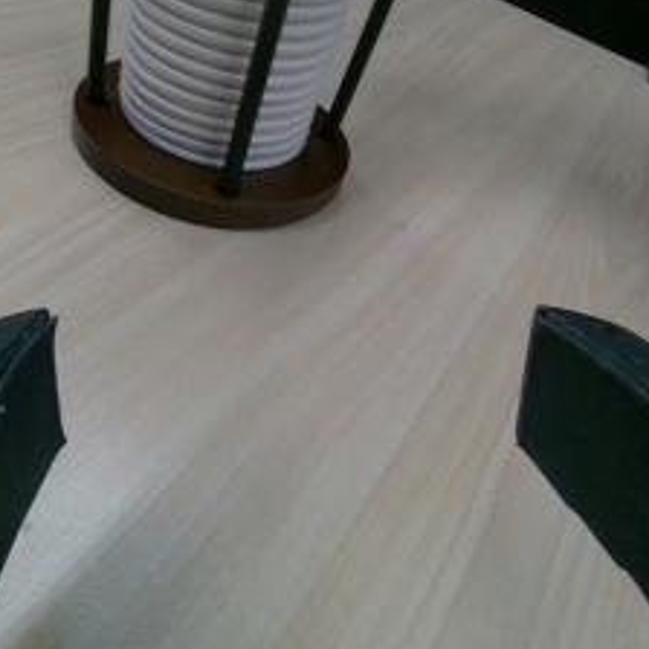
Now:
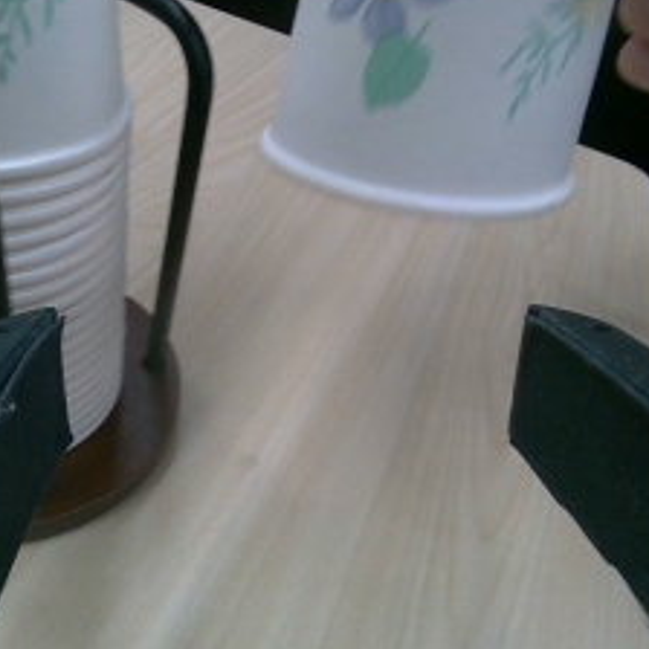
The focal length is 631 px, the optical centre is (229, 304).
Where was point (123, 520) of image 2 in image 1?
[298, 235]
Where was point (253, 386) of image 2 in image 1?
[402, 182]
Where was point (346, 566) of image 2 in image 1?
[482, 306]
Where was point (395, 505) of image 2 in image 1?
[524, 282]
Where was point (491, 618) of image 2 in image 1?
hidden
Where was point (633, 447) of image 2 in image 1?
on the gripper
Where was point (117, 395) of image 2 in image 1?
[299, 147]
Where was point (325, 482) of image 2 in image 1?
[465, 254]
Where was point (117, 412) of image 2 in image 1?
[298, 158]
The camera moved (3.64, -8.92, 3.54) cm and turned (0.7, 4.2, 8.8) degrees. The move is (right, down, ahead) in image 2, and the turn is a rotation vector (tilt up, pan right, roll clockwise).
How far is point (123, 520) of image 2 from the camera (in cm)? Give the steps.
Same point in image 1: (298, 235)
Lens distortion: small
Without the rotation = (298, 235) rotated by (-0.7, -4.2, -8.8) degrees = (241, 237)
Disparity in y = 237 − 520 = -283 px
Pixels from centre = 237 − 304 = -67 px
Depth = (focal length × move down − pixels from centre × move ahead) ÷ disparity = (631 × (-8.92) − (-67) × 3.54) ÷ (-283) = (-5628.52 − (-237.18)) ÷ (-283) = -5391.34 ÷ (-283) = 19.1 cm
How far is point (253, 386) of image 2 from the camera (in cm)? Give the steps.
Same point in image 1: (402, 182)
Lens distortion: small
Without the rotation = (402, 182) rotated by (-0.7, -4.2, -8.8) degrees = (333, 171)
Disparity in y = 171 − 386 = -215 px
Pixels from centre = 171 − 304 = -133 px
Depth = (focal length × move down − pixels from centre × move ahead) ÷ disparity = (631 × (-8.92) − (-133) × 3.54) ÷ (-215) = (-5628.52 − (-470.82)) ÷ (-215) = -5157.7 ÷ (-215) = 24.0 cm
